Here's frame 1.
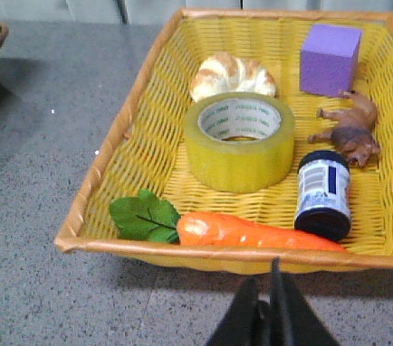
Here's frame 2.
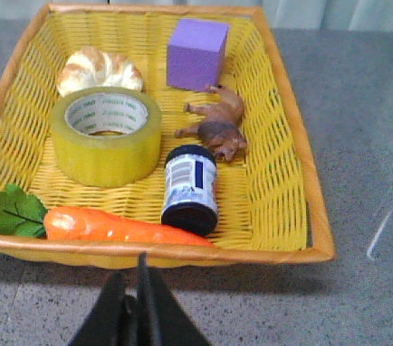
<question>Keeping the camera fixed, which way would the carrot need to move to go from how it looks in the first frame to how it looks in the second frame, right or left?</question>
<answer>left</answer>
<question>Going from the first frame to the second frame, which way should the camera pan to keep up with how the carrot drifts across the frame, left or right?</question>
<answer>left</answer>
